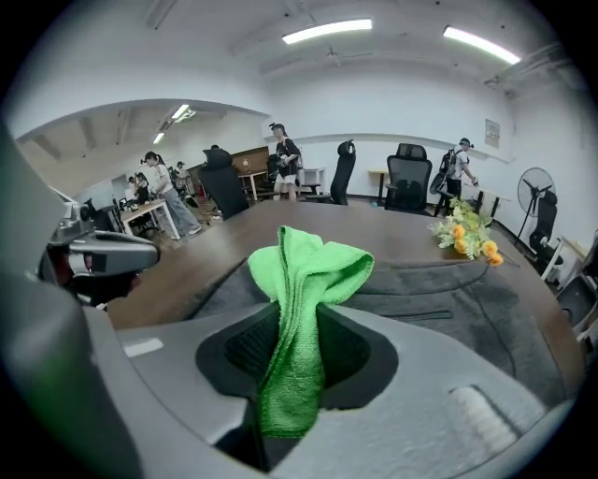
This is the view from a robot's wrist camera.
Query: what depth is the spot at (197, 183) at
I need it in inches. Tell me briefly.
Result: The spot at (197, 183) sits about 171.0 inches away.
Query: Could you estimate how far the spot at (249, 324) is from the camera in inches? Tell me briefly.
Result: Approximately 2.5 inches.
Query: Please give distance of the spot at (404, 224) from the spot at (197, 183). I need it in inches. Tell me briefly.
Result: They're about 233.8 inches apart.
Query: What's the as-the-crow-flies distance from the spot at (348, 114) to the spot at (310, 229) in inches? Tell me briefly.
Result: I get 125.8 inches.
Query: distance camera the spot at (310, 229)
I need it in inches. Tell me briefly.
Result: Roughly 16.9 inches.
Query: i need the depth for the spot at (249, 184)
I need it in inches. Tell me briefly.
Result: 157.4 inches or so.
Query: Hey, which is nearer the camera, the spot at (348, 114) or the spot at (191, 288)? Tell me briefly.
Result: The spot at (191, 288), by the look of it.
